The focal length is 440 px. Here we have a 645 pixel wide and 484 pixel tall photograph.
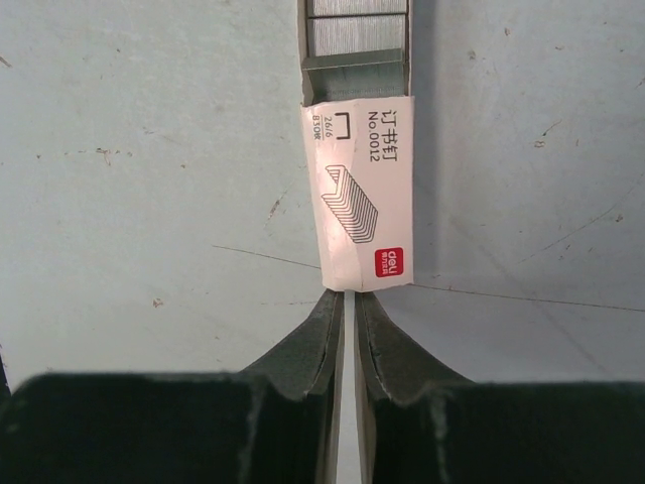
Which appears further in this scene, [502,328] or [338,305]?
[502,328]

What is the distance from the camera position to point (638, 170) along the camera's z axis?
0.413 ft

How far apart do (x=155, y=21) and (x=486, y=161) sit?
0.107 m

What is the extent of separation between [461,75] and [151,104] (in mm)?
95

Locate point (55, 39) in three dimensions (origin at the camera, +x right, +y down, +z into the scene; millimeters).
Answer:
(-80, -61, 135)

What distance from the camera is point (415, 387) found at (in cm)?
6.6

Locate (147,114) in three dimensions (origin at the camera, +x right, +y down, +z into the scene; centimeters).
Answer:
(-5.5, -4.0, 14.1)

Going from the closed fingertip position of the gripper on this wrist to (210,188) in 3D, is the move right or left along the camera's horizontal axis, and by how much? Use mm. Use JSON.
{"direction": "left", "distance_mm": 46}

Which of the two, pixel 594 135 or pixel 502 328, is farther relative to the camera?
pixel 502 328

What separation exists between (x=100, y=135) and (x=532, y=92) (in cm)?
13.6

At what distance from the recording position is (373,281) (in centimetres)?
12.6

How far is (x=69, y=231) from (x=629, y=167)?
0.190 m

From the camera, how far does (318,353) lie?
0.282 feet

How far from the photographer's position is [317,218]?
0.124 m

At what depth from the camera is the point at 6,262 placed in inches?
6.80

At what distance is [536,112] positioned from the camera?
124 millimetres

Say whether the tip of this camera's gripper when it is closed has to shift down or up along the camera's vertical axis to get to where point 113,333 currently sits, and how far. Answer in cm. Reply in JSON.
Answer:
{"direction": "down", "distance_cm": 2.0}

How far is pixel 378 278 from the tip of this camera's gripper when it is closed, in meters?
0.025

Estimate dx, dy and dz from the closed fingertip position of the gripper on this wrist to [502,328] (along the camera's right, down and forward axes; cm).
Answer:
(5.7, 1.5, 0.6)

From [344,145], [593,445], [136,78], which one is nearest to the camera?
[593,445]

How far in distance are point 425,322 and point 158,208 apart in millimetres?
103

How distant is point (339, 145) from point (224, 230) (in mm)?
59

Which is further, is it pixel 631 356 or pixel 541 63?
pixel 631 356

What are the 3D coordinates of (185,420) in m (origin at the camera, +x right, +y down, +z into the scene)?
(-0.010, 0.013, 0.032)

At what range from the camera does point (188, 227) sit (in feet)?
0.511

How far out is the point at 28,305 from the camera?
0.180m

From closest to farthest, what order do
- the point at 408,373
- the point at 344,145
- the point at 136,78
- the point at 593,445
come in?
the point at 593,445 < the point at 408,373 < the point at 344,145 < the point at 136,78
